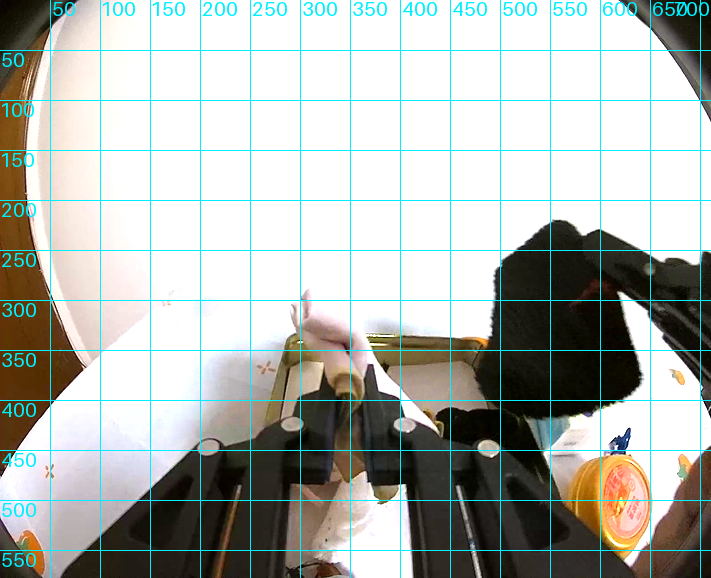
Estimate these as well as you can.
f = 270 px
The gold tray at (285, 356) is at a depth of 21.8cm.
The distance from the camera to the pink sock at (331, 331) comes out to 10.8cm.
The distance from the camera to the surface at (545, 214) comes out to 24.6cm.
